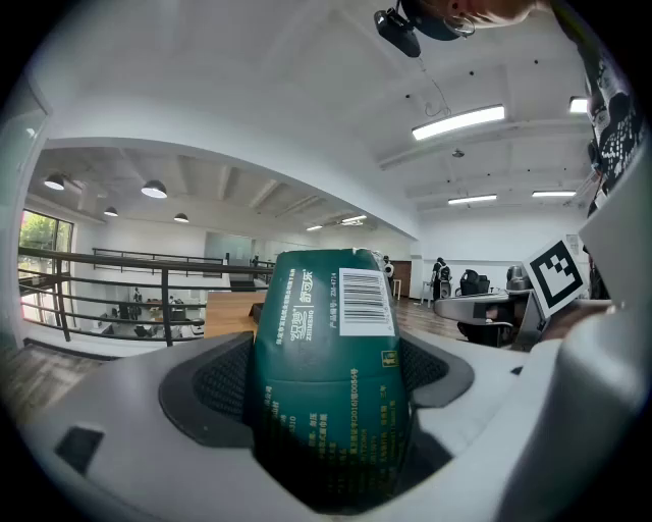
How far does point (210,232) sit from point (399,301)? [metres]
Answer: ~7.69 meters
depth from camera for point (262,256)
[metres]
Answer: ~6.68 meters
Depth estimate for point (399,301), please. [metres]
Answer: ~4.81 meters
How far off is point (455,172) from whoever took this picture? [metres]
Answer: ~2.84 meters
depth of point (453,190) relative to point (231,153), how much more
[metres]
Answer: ~1.95 meters
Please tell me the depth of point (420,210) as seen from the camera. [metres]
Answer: ~4.63 meters
